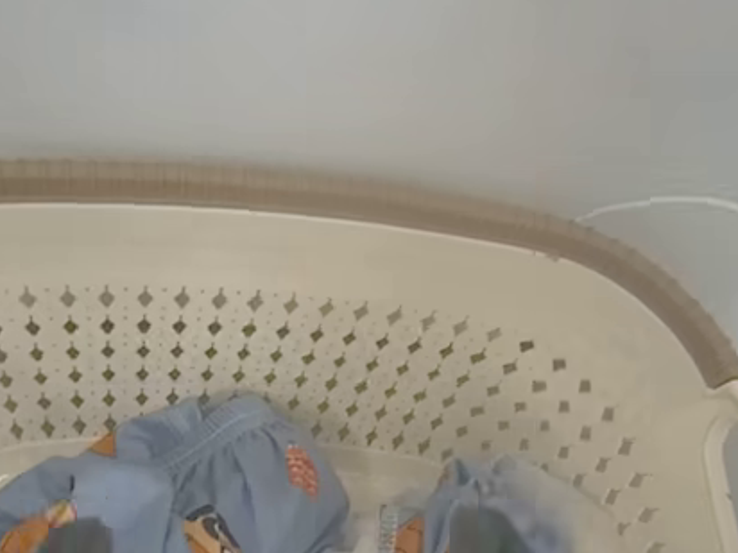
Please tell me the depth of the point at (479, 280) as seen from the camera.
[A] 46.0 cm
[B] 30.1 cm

B

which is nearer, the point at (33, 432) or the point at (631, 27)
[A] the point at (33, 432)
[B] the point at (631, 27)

B

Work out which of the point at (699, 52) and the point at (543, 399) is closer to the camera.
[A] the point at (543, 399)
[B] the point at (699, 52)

B

